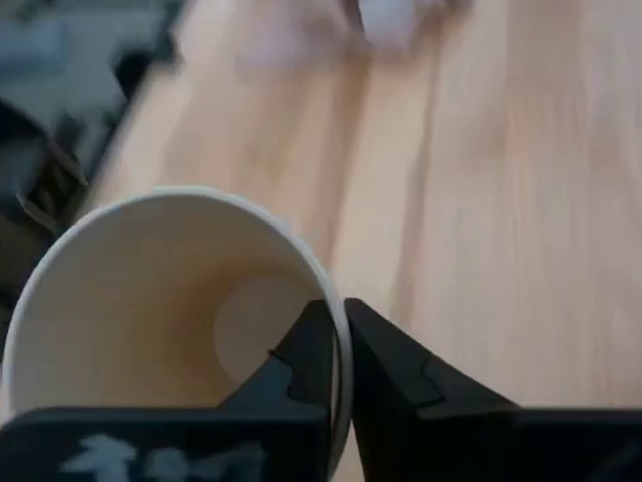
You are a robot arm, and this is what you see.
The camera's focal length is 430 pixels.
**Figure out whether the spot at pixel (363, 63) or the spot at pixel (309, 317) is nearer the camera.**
The spot at pixel (309, 317).

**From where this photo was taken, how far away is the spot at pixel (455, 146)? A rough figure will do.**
11 in.

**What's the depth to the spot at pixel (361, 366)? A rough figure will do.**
3 in.

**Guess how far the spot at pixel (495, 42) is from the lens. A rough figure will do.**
13 in.

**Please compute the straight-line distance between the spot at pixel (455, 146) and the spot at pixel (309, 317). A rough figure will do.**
9 in.

